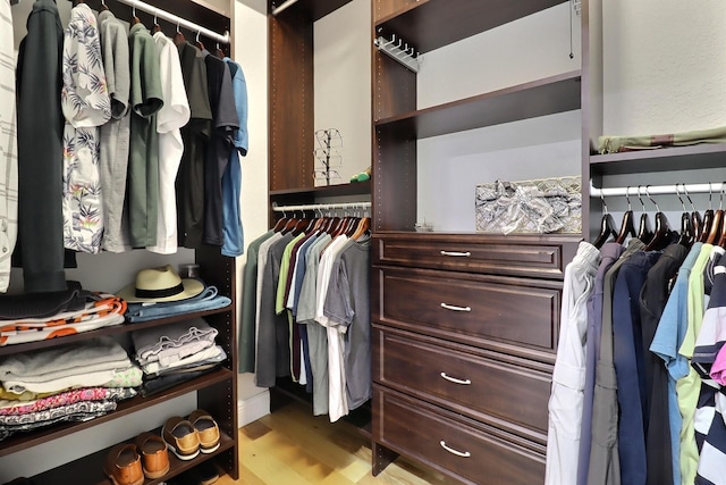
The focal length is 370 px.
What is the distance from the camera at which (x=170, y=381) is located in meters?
1.48

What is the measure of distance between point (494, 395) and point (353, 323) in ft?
2.07

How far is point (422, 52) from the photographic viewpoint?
1868mm

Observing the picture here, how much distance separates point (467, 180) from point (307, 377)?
1.20 m

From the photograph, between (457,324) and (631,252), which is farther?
(457,324)

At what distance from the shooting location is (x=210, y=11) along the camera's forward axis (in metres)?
1.54

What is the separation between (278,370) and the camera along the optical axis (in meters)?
1.86

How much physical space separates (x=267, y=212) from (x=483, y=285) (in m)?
1.38

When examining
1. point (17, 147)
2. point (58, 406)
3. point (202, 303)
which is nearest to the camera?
point (17, 147)

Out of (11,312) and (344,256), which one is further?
(344,256)

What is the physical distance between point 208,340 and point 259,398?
784mm

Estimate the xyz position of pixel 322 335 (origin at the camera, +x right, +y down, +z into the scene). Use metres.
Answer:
(-0.18, 0.42, 1.66)

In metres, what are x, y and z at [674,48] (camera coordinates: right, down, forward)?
(1.10, -0.68, 1.29)

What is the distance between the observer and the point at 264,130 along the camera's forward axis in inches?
85.0

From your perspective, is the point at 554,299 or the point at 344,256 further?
the point at 344,256

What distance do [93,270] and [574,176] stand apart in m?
1.97

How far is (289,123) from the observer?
226cm

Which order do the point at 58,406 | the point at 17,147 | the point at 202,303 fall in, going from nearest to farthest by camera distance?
the point at 17,147 → the point at 58,406 → the point at 202,303

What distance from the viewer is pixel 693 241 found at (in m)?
1.08

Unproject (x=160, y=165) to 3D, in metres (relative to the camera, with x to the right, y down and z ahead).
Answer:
(-0.72, -0.27, 1.29)

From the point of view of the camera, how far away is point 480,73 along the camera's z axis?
171 centimetres

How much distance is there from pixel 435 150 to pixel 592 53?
0.79 m

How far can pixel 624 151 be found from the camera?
109 cm
